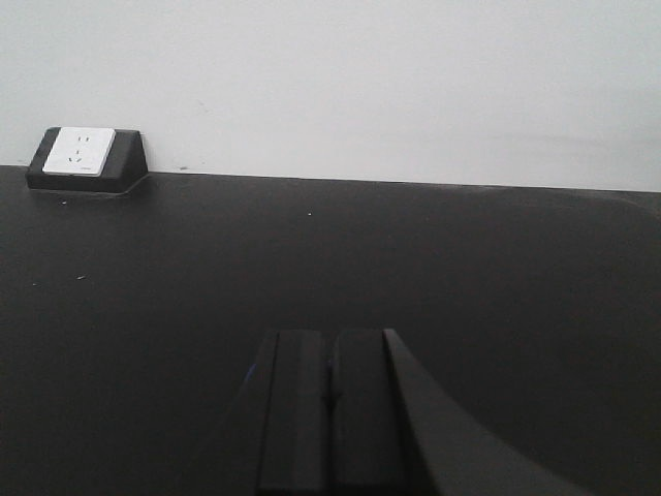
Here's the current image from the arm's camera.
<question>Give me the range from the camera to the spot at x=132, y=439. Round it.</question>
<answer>36 centimeters</answer>
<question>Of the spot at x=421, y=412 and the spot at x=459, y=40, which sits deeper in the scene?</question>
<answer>the spot at x=459, y=40</answer>
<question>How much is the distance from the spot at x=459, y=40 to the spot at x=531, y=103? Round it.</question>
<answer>14 centimeters</answer>
